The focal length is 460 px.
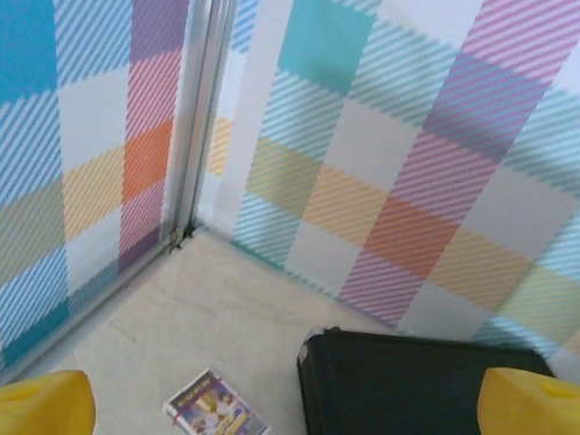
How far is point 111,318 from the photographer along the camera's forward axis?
503 millimetres

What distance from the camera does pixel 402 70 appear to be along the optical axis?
470mm

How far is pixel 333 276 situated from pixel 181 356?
237 millimetres

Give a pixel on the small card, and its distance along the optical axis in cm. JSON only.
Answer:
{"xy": [216, 421], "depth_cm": 42.7}

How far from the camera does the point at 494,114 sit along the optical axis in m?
0.456

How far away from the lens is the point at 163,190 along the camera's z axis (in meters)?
0.625

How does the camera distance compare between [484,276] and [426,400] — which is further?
[484,276]

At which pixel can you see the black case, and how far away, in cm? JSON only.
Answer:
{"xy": [405, 419], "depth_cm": 42.6}

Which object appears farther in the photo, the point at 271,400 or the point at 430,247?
the point at 430,247

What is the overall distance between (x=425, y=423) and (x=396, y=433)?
35mm

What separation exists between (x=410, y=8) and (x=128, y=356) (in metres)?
0.448

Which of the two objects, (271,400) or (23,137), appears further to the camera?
(271,400)

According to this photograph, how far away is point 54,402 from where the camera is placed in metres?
0.078

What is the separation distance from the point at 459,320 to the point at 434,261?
0.294 ft

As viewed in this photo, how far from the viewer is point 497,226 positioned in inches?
19.99

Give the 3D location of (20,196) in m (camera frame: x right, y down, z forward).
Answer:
(-0.229, -0.018, 0.382)

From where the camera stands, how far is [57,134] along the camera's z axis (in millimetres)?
388

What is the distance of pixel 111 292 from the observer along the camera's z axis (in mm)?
576

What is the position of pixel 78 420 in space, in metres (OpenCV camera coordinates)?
(-0.041, 0.039, 0.087)
